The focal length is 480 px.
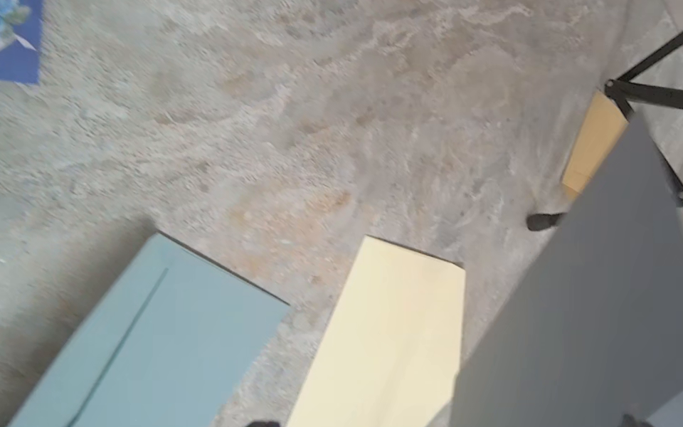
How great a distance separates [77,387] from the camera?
0.331 m

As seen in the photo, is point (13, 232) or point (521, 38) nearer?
point (13, 232)

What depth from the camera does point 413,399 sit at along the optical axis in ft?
1.615

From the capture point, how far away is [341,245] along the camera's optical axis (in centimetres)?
38.9

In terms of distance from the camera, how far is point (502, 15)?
0.390 m

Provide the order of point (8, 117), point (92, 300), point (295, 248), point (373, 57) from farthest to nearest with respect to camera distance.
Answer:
point (295, 248), point (373, 57), point (92, 300), point (8, 117)

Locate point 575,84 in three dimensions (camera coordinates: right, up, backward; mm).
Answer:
(253, 130, -468)

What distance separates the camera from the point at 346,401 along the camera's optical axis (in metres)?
0.446

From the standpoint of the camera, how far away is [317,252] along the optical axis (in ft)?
1.252

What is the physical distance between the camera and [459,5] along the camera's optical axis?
1.203 ft

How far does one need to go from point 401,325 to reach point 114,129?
10.89 inches

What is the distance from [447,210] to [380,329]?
11.6 cm

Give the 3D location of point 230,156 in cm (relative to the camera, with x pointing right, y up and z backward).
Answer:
(-6.6, 3.5, -32.6)

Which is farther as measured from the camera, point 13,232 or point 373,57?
point 373,57

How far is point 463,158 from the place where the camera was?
0.422 meters

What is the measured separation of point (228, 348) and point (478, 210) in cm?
24.2

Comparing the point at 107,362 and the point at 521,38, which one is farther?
the point at 521,38

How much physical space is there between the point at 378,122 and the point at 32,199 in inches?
8.18

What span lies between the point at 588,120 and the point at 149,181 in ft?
1.444

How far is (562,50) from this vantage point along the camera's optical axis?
440 millimetres

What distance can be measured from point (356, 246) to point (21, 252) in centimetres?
20.3

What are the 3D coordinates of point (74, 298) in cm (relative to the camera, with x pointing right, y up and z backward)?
(-14.3, -4.2, -31.4)

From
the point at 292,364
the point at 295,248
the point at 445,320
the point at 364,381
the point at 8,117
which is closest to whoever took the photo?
the point at 8,117
